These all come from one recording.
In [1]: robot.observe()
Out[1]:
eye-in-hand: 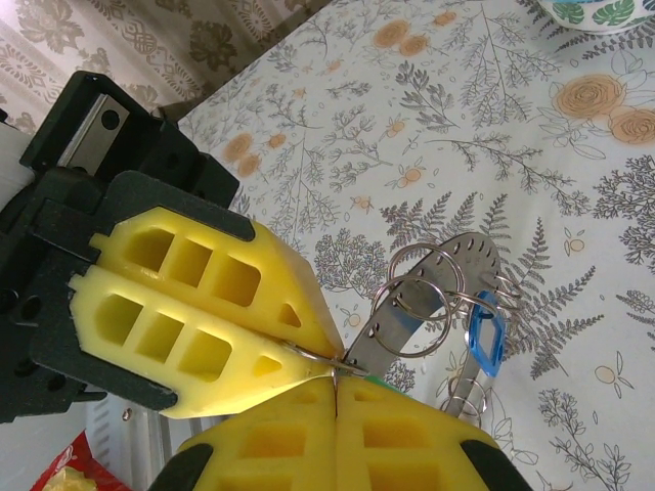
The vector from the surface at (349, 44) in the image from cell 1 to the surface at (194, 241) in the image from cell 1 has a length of 41 cm.
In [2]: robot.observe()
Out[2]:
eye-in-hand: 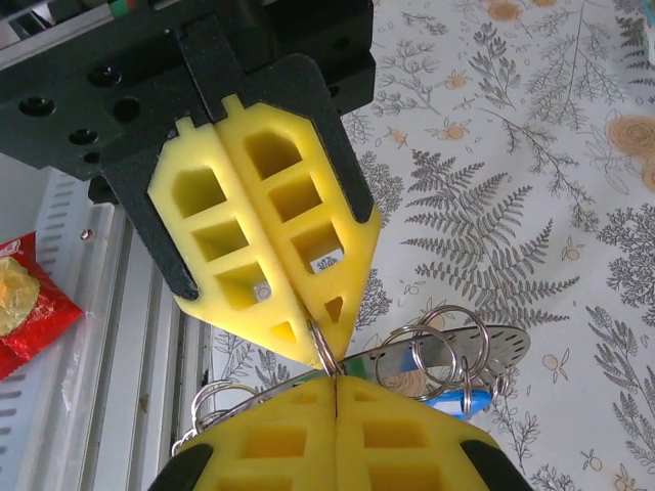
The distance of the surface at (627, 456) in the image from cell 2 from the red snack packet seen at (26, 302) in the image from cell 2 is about 36 cm.
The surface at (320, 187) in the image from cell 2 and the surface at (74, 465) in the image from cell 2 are 25 cm apart.
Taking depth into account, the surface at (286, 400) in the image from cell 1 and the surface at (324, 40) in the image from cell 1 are 48 cm apart.
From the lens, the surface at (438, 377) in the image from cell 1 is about 23 cm away.
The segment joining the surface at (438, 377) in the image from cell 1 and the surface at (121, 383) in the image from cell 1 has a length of 18 cm.
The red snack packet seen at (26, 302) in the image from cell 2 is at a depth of 26 cm.
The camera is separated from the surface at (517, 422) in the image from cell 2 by 22 cm.
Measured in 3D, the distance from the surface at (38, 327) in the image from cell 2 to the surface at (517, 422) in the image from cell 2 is 30 cm.
